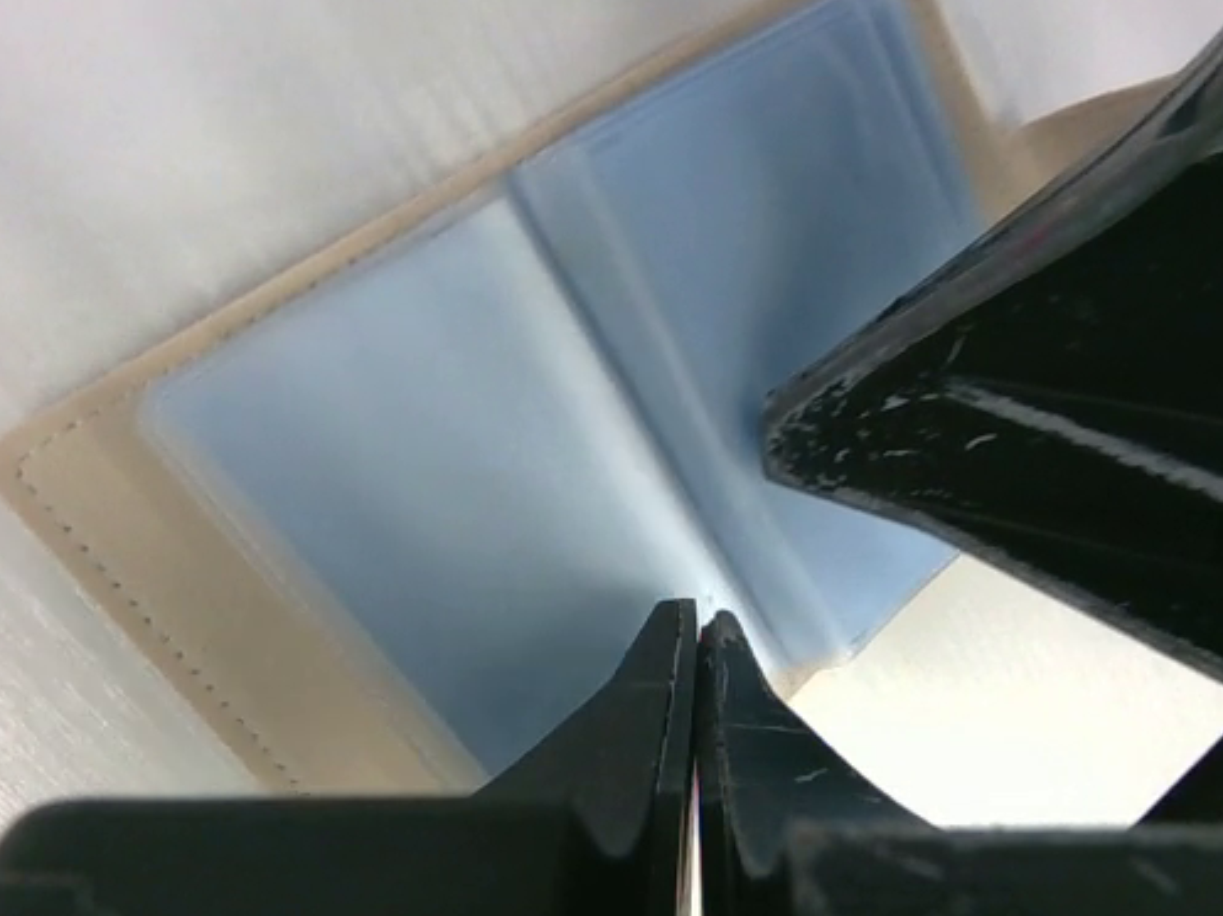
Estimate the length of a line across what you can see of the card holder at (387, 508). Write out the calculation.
True size: about 15.1 cm
Edge pixels: (183, 686), (980, 225)
Size in pixels = sqrt((980 - 183)^2 + (686 - 225)^2) = 921 px
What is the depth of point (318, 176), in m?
0.131
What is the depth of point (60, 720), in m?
0.128
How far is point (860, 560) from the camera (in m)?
0.177
